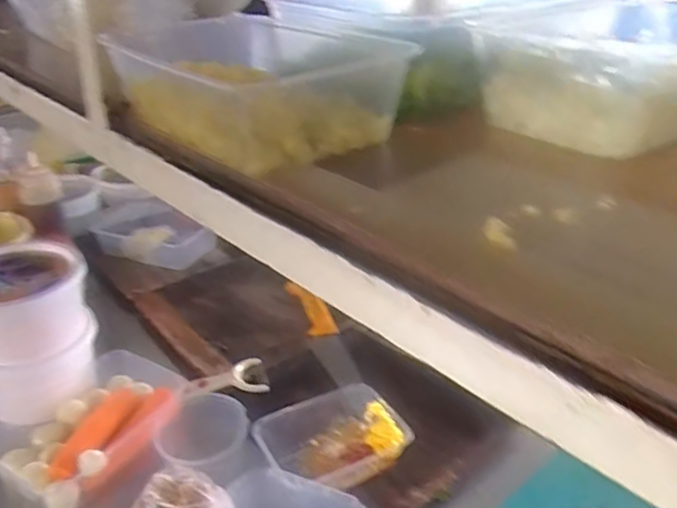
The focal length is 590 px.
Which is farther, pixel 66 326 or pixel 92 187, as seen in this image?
pixel 92 187

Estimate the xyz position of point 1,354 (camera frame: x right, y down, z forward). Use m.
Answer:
(-0.423, 0.127, 0.725)

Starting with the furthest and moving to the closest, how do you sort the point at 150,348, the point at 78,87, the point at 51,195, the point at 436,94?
the point at 51,195 > the point at 150,348 > the point at 78,87 > the point at 436,94

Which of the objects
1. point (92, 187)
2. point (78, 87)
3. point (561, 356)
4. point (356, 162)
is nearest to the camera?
point (561, 356)

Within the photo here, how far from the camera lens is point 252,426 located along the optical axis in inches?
27.95

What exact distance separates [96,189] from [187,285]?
14.62 inches

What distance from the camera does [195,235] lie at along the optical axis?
114.7 centimetres

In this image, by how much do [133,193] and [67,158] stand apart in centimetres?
24.8

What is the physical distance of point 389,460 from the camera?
0.705 metres

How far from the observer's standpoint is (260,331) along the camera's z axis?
3.214 feet

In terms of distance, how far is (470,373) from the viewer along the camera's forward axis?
0.638ft

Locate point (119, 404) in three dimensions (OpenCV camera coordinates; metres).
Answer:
(-0.284, 0.195, 0.752)

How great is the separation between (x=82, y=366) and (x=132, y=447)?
0.520 feet

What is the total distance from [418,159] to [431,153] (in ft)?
0.036

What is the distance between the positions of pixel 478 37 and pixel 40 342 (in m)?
0.644

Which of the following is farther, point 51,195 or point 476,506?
point 51,195

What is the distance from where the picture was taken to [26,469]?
67.5 cm

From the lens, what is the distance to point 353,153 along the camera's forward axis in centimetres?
30.4

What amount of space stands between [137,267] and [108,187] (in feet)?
0.809

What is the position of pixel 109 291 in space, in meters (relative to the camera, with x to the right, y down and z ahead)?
(-0.396, 0.064, 1.004)

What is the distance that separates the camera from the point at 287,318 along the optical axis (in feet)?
3.292

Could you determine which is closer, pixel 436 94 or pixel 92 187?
pixel 436 94

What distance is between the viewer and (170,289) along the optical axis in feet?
3.501
